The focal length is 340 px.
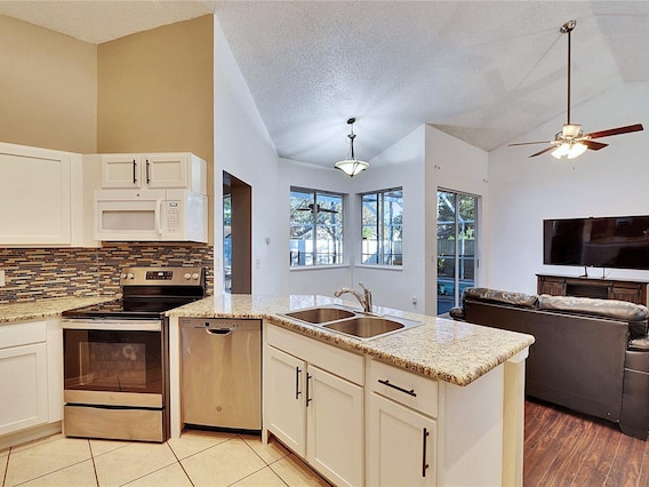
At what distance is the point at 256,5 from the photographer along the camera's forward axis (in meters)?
2.63

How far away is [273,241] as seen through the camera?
5136mm

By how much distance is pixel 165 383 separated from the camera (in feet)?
7.39

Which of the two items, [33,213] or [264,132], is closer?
[33,213]

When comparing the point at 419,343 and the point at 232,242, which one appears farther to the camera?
the point at 232,242

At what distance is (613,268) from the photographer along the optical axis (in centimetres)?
473

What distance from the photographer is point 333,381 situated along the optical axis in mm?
1677

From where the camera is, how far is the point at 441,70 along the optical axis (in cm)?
376

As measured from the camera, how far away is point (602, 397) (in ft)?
7.54

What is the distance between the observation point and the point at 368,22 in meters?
2.86

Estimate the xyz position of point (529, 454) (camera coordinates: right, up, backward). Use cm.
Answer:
(130, -134, -209)

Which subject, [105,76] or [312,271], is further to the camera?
[312,271]

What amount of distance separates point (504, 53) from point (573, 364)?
3.26 meters

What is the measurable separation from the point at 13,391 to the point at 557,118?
7.47 meters

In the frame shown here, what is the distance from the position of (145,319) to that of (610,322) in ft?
10.2

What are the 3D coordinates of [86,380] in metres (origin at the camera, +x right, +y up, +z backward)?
(-1.58, -0.91, -2.29)

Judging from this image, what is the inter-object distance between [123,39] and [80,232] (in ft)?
5.56

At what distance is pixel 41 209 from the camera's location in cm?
246

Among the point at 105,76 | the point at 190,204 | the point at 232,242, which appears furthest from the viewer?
the point at 232,242

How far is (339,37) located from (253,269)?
8.30 feet

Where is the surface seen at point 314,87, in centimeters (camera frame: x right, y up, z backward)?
(-10, 169, -365)

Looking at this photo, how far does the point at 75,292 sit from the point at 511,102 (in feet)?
18.8

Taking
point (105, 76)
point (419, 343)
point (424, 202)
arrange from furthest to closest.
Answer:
point (424, 202) > point (105, 76) > point (419, 343)
